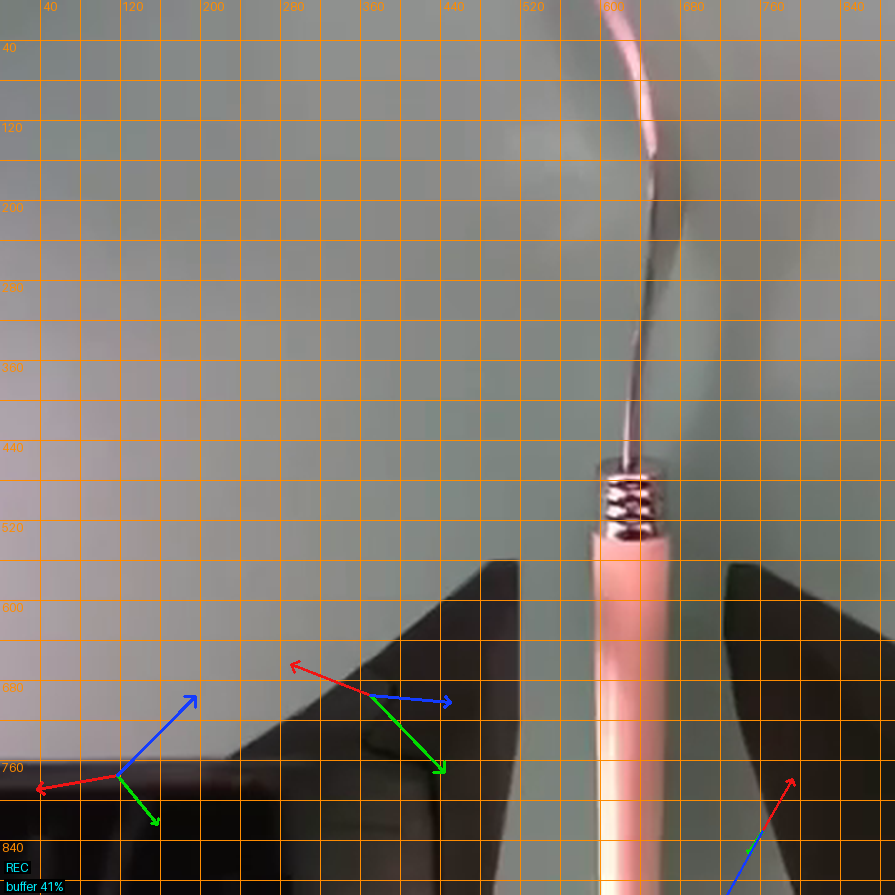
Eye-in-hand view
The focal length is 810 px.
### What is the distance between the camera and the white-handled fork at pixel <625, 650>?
~0.099 m

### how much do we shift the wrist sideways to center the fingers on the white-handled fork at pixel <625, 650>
left: 0.001 m

